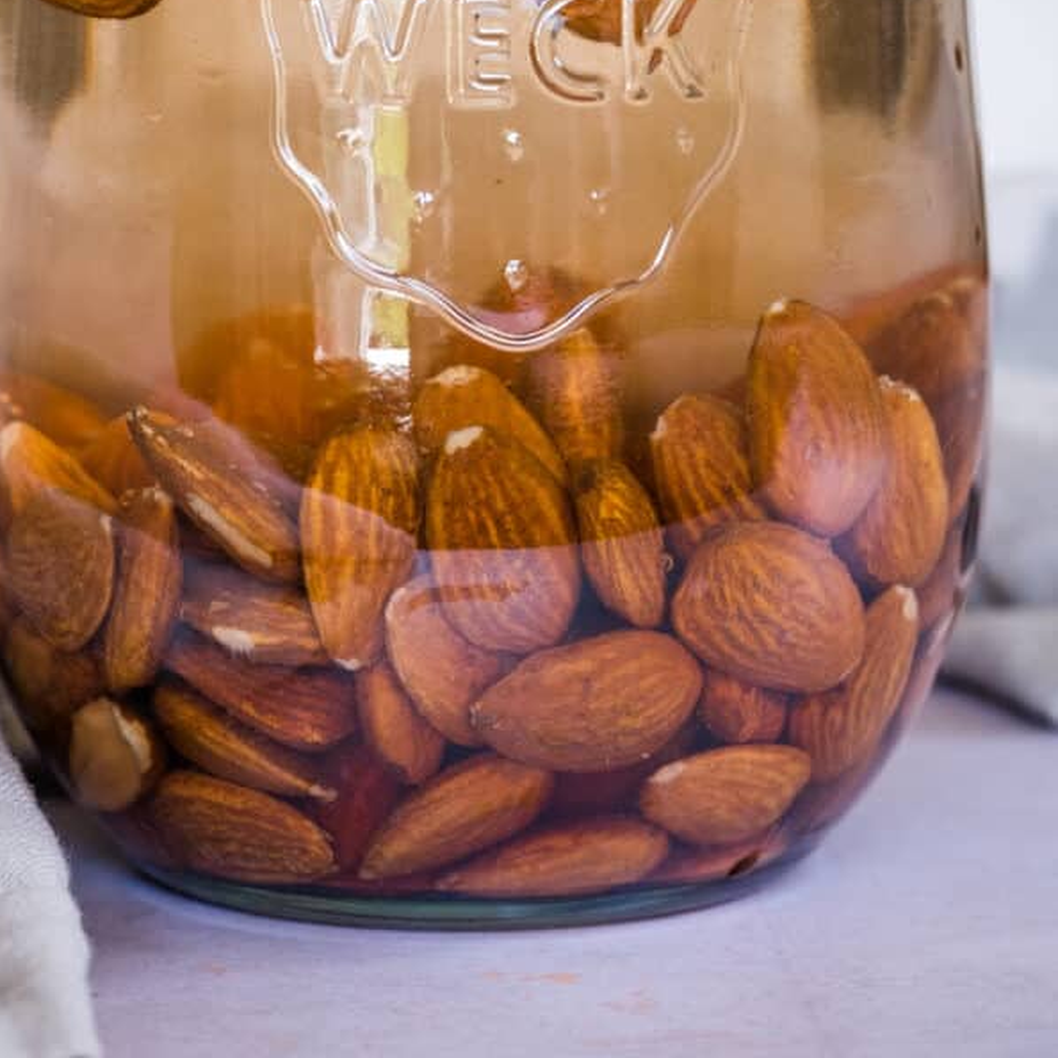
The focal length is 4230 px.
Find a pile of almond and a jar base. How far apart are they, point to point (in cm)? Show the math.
Pile of almond: at (478, 604), depth ~ 42.4 cm
Jar base: at (469, 911), depth ~ 44.2 cm
Offset across the image ~ 3.4 cm
Depth offset = 44.2 - 42.4 = 1.8 cm
Distance = sqrt(offset across the image**2 + depth offset**2) = sqrt(3.4**2 + 1.8**2) = 3.8 cm
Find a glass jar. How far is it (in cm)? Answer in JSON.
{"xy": [467, 141], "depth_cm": 42.1}
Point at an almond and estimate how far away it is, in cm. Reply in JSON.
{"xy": [813, 419], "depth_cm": 43.3}
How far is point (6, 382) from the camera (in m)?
0.449
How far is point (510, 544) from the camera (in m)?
0.423
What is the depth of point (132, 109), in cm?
43.2
